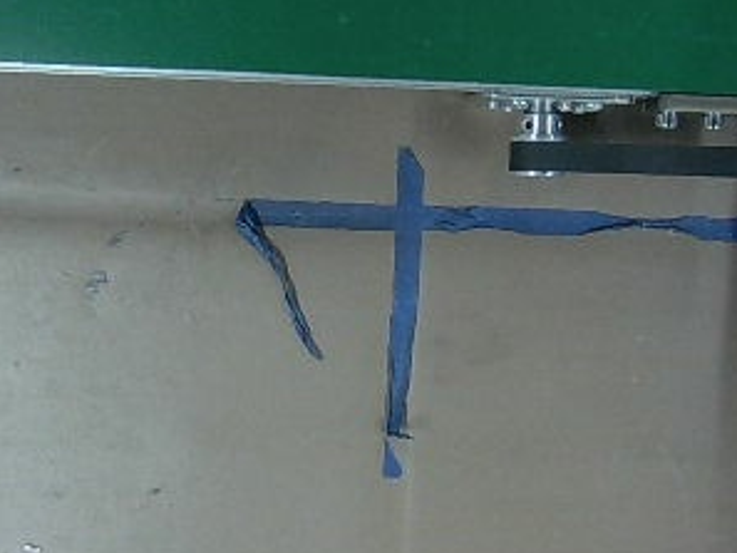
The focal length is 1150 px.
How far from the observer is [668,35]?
1.203 feet

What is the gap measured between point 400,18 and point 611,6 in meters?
0.07

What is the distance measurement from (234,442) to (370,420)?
0.177ft

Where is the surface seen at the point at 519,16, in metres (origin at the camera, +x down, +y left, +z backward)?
(-0.082, -0.048, -0.365)

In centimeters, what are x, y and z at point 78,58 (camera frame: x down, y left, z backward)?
(-6.7, 9.0, -36.3)

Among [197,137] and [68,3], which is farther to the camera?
[197,137]

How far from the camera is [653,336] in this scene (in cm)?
44.8

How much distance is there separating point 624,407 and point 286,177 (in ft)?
0.52

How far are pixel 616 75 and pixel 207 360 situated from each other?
188 millimetres

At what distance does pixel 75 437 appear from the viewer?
17.61 inches

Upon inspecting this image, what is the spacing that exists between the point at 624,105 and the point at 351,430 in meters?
0.16

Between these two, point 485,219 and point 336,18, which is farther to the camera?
point 485,219

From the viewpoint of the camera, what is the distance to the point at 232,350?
17.54 inches

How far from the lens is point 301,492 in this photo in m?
0.45

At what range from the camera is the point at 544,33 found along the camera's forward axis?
36.6 cm

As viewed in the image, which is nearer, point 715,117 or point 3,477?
point 715,117

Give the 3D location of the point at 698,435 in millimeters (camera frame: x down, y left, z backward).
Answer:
(63, -131, -451)

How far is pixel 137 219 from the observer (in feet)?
1.45

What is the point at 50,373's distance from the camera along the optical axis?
445mm

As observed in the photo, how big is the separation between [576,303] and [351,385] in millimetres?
93

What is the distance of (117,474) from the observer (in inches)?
17.67
